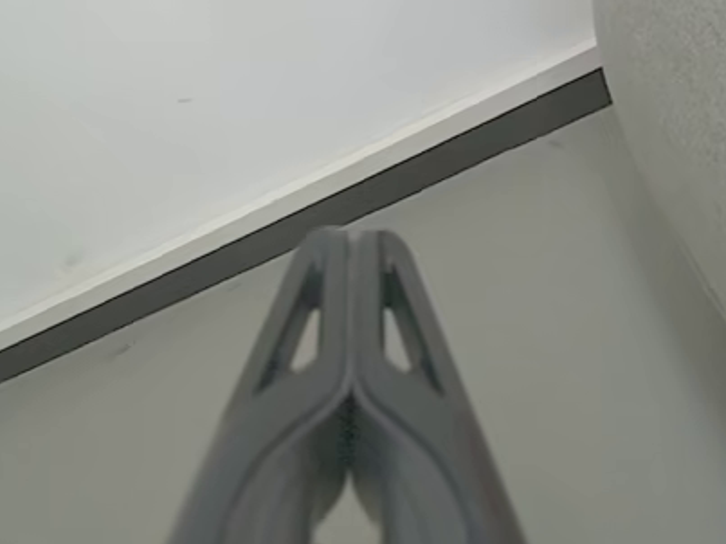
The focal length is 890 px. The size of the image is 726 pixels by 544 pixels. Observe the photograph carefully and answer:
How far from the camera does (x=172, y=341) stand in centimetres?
87.6

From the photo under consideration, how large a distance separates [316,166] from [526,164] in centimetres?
19.4

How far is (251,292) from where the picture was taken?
2.838 ft

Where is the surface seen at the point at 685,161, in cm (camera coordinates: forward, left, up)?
(36.3, -13.4, 4.6)

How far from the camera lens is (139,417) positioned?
2.711ft

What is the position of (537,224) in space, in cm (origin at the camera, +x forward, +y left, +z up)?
(74.5, -14.7, 4.1)

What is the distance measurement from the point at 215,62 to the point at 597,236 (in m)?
0.347

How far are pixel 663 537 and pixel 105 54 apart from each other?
55.1 cm

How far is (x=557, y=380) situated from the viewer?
0.637 meters

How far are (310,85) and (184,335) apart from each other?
28.4 cm

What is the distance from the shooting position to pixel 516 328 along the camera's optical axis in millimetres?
684

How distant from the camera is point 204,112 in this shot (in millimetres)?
765

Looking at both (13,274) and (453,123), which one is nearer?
(453,123)

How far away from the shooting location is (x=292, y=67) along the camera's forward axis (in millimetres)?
742

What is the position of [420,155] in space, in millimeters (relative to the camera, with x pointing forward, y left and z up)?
(806, -52, 108)

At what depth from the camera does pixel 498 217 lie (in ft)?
2.532

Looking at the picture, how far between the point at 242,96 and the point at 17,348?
38.6cm

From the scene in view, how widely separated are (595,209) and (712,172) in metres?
0.392

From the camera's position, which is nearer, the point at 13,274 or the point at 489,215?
the point at 489,215

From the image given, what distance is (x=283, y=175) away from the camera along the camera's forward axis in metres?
0.819
